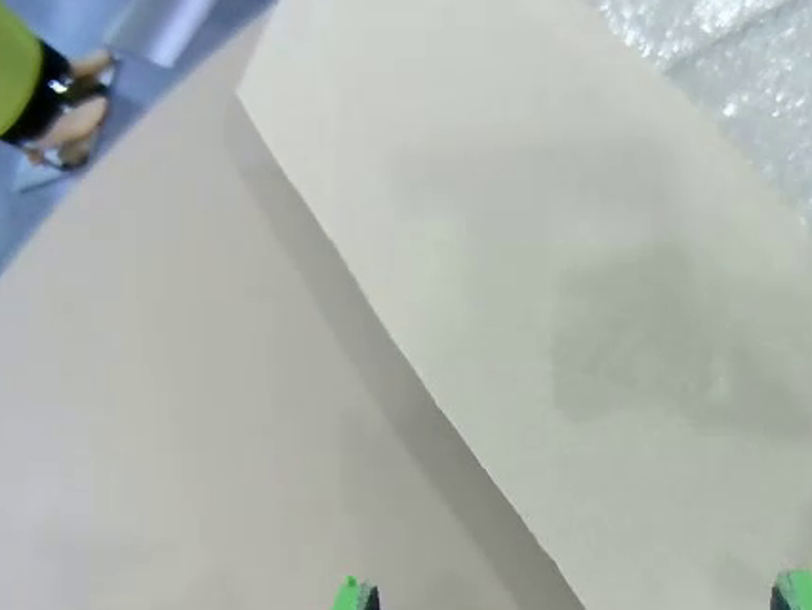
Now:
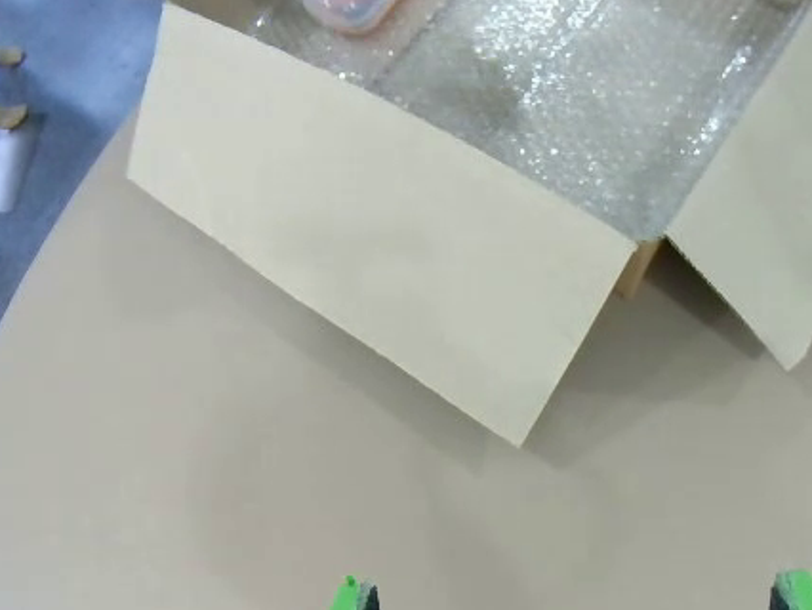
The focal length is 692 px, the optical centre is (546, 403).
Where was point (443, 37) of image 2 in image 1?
[776, 43]
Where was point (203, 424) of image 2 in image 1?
[236, 504]
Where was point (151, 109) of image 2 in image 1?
[291, 2]
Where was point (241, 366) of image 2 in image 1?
[313, 446]
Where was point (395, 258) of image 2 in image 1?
[623, 422]
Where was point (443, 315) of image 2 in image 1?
[670, 550]
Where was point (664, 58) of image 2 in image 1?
out of view
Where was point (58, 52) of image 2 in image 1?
out of view
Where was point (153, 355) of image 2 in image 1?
[196, 371]
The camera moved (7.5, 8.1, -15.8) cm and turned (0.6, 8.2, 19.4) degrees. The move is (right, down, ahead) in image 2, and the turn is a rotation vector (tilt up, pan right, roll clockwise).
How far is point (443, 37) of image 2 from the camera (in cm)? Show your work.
In image 1: (776, 43)
Lens distortion: too large to triangulate
Depth by eye ≈ 42.1 cm
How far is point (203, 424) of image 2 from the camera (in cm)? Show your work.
In image 1: (236, 504)
Lens distortion: too large to triangulate
Depth by eye ≈ 41.4 cm
